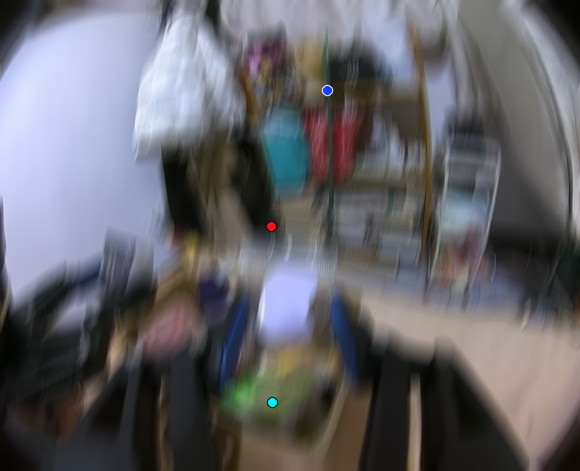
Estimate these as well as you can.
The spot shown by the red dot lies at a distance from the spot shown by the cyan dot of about 1.08 meters.
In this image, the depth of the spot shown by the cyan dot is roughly 0.13 meters.
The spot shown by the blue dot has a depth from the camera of 0.65 meters.
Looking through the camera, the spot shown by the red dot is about 1.19 meters away.
